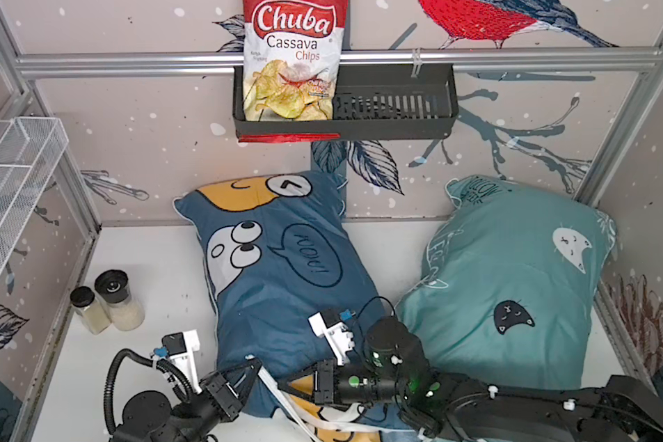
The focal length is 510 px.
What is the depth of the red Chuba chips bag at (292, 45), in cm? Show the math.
True span ≈ 17.1 cm
Edge pixels: (242, 45), (341, 45)
Span in the image = 341 - 242 = 99 px
Depth = focal length · true span / span in the image = 510 · 17.1 / 99 = 88.1 cm
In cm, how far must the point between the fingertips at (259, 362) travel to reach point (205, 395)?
10.3
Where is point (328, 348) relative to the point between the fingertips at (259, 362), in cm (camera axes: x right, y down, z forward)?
10.4, -2.5, -2.4
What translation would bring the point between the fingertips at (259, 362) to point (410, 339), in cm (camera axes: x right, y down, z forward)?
20.6, -5.3, -12.0
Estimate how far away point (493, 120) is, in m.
1.089
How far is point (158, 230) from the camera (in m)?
1.230
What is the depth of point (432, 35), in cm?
95.0
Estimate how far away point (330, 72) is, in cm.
88.3
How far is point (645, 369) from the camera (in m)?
1.023
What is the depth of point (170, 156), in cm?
114.4
